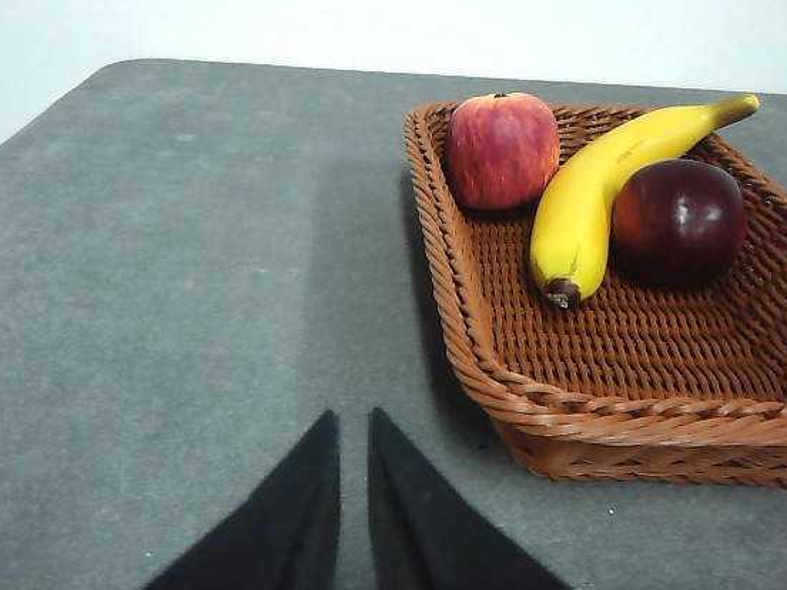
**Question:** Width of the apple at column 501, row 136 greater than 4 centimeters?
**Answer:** yep

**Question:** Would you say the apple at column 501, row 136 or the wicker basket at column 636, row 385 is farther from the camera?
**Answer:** the apple

